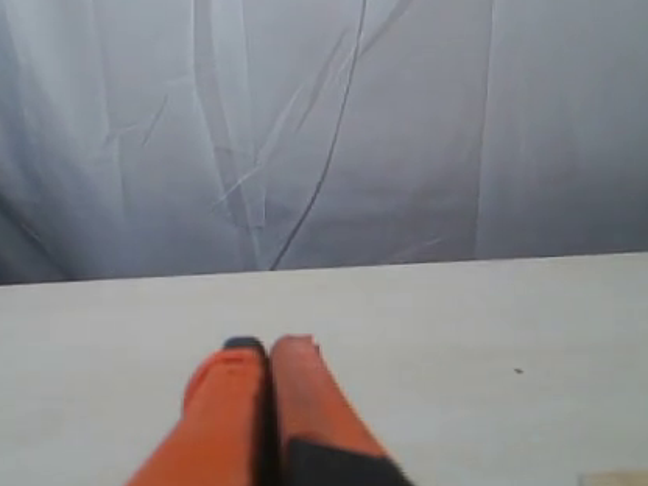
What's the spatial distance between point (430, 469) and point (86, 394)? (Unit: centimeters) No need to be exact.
That's roughly 23 centimeters.
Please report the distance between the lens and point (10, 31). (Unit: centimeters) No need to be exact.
73 centimeters or so.
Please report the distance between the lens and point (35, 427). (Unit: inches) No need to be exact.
Point (35, 427) sits about 19 inches away.
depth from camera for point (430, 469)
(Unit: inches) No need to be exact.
About 19 inches from the camera.
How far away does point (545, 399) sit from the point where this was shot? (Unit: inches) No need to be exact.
About 22 inches.
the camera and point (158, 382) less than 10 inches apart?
No
